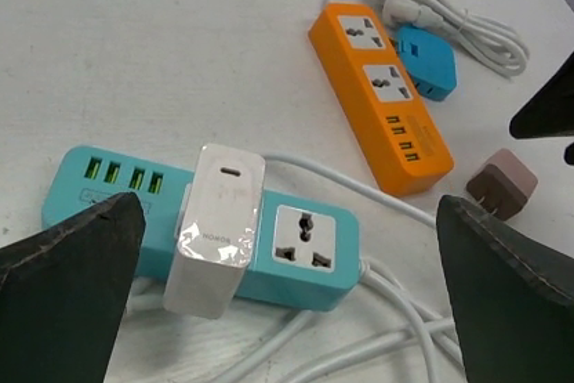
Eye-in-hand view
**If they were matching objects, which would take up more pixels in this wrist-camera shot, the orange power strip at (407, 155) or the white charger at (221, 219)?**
The white charger

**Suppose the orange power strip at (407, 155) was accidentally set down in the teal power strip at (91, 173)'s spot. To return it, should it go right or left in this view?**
Right

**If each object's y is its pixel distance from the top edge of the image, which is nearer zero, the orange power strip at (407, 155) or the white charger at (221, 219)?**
The orange power strip

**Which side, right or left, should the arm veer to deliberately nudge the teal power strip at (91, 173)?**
Left

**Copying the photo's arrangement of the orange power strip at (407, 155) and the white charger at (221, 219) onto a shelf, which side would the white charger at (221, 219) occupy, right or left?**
Left

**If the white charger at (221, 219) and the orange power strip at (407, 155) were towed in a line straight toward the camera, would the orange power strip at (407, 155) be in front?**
No

